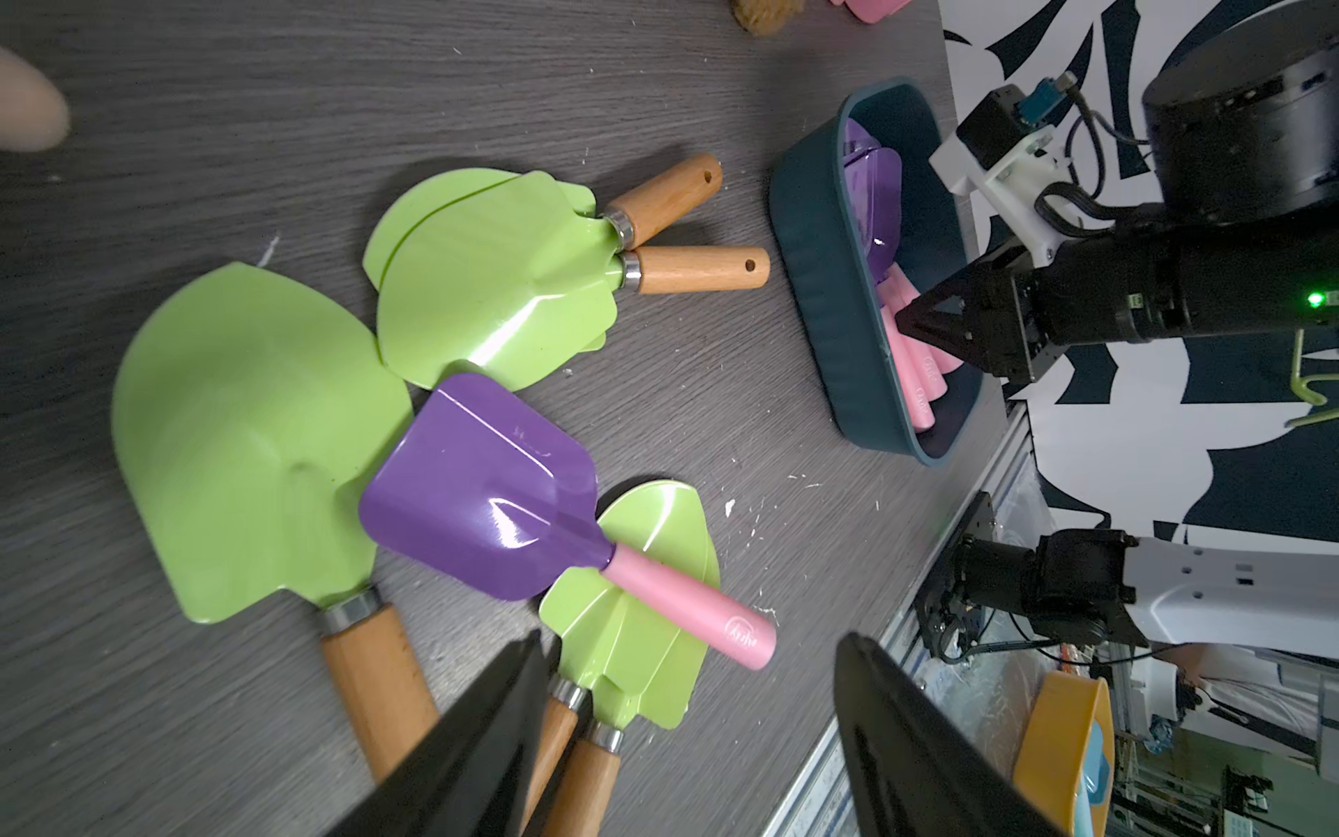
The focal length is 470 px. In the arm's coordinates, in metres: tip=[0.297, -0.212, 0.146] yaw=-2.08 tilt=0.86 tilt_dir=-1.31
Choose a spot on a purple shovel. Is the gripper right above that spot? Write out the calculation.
Purple shovel: at (481, 492)
Going straight down, the gripper lands at: (488, 558)
Gap right in the picture ≈ -0.003 m
Gap up in the picture ≈ 0.024 m
Picture right, in the arm's axes = (cos(yaw), sin(yaw)) = (cos(-2.08), sin(-2.08)) = (-0.487, -0.873)
Picture up, in the arm's axes = (-sin(yaw), cos(yaw)) = (0.873, -0.487)
Move = gap right * picture right + gap up * picture up = -0.003 * (-0.487, -0.873) + 0.024 * (0.873, -0.487) = (0.022, -0.009) m
New position = tip + move = (0.297, -0.212) + (0.022, -0.009) = (0.319, -0.221) m
Length of the move = sqrt(0.022^2 + (-0.009)^2) = 0.024 m
Lined up (within 0.02 m)? 0.024 >= 0.02, so no
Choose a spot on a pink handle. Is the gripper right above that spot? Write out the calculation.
Pink handle: at (699, 608)
Going straight down, the gripper lands at: (488, 558)
Gap right in the picture ≈ 0.094 m
Gap up in the picture ≈ -0.032 m
Picture right, in the arm's axes = (cos(yaw), sin(yaw)) = (cos(-2.08), sin(-2.08)) = (-0.487, -0.873)
Picture up, in the arm's axes = (-sin(yaw), cos(yaw)) = (0.873, -0.487)
Move = gap right * picture right + gap up * picture up = 0.094 * (-0.487, -0.873) + (-0.032) * (0.873, -0.487) = (-0.074, -0.066) m
New position = tip + move = (0.297, -0.212) + (-0.074, -0.066) = (0.223, -0.278) m
Length of the move = sqrt((-0.074)^2 + (-0.066)^2) = 0.099 m
Lined up (within 0.02 m)? 0.099 >= 0.02, so no
